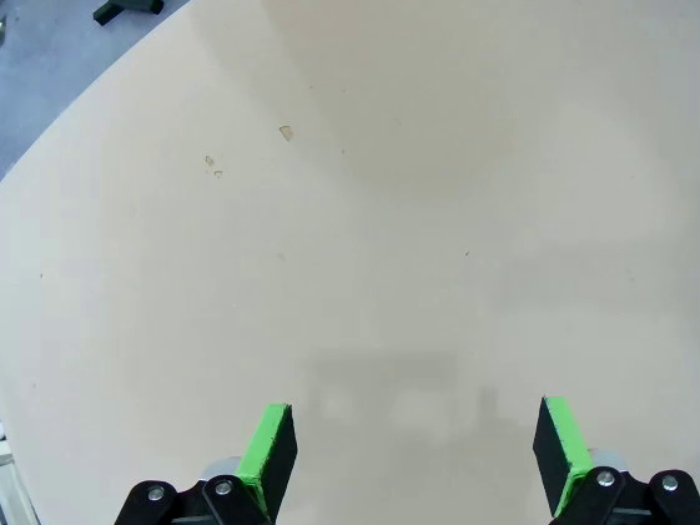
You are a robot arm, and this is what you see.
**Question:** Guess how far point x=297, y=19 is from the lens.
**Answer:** 297 millimeters

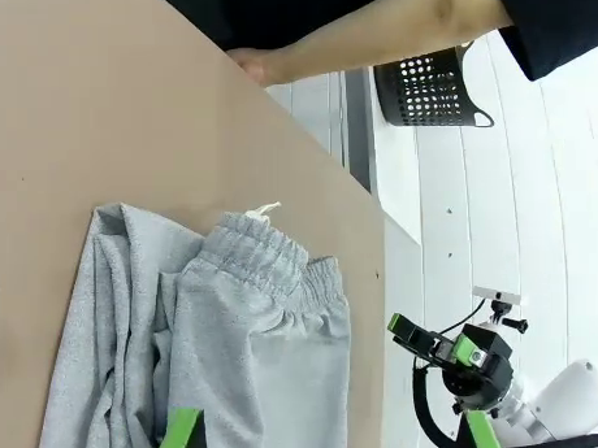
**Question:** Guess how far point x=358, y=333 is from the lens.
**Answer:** 689 millimeters

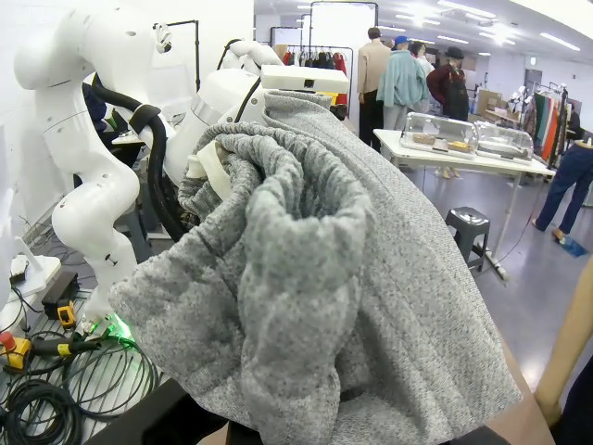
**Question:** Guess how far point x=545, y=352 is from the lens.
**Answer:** 1482 millimeters

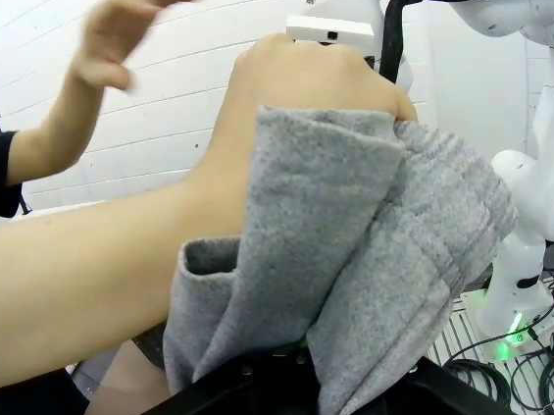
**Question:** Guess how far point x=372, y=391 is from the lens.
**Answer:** 79 millimeters

